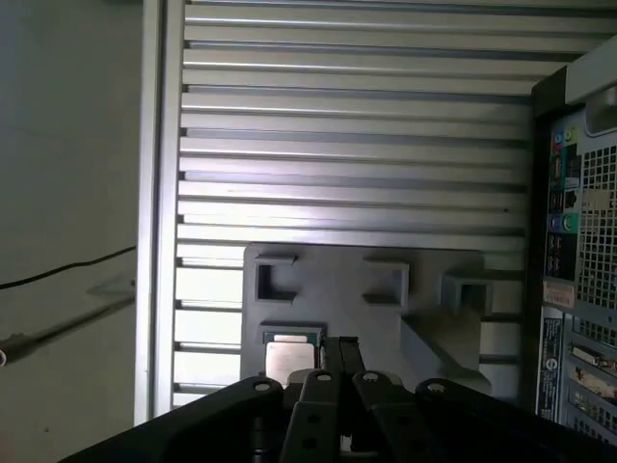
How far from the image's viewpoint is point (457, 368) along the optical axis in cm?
22.0

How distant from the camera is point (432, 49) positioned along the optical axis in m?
0.34

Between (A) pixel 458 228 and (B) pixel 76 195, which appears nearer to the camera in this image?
(A) pixel 458 228

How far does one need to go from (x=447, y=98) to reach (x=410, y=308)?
0.19 meters

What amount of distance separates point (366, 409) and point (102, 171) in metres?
1.32

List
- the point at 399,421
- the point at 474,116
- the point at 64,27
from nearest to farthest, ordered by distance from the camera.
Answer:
the point at 399,421 → the point at 474,116 → the point at 64,27

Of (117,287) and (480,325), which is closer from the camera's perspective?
(480,325)

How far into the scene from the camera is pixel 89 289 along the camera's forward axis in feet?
3.97

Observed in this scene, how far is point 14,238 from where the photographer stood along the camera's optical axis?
121.3 cm

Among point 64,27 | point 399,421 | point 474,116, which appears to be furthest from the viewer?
point 64,27

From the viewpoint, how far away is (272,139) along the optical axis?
34.7 cm

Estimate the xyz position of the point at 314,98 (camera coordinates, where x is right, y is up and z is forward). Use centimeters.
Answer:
(0.5, 12.4, 34.5)

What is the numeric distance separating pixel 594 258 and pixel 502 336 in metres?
0.11

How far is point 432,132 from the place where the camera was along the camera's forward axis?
0.34 metres

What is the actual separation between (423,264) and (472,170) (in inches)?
3.80

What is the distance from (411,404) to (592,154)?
275 millimetres

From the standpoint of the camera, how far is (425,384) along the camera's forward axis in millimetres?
115

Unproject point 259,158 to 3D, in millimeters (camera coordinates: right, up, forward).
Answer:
(-45, 71, 348)

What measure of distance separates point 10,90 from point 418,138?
1.41 metres

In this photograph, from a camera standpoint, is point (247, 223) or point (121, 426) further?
point (121, 426)

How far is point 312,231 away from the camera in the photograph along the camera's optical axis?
0.35 metres

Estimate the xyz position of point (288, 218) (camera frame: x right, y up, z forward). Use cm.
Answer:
(-1.9, 1.6, 35.0)

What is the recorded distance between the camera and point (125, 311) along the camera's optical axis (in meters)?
1.21
